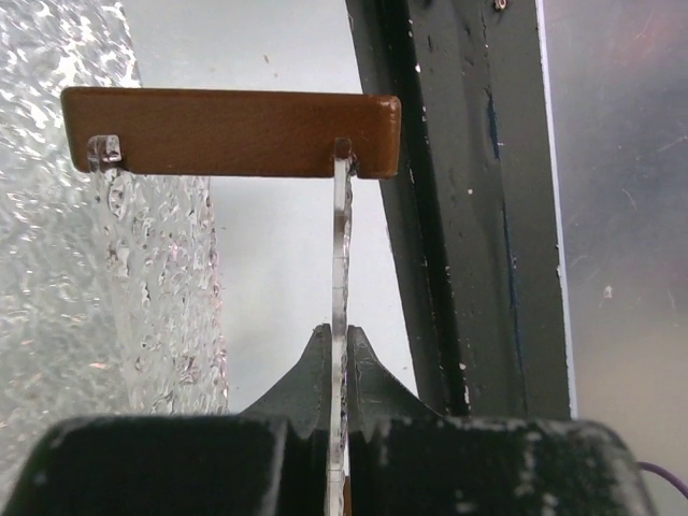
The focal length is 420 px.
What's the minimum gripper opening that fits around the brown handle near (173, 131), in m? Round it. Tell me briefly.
The real width of the brown handle near (173, 131) is roughly 0.02 m.

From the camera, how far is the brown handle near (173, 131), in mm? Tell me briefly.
The camera sees the brown handle near (173, 131) at a depth of 102 mm.

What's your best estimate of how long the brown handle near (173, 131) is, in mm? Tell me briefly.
The object referred to as the brown handle near (173, 131) is roughly 81 mm long.

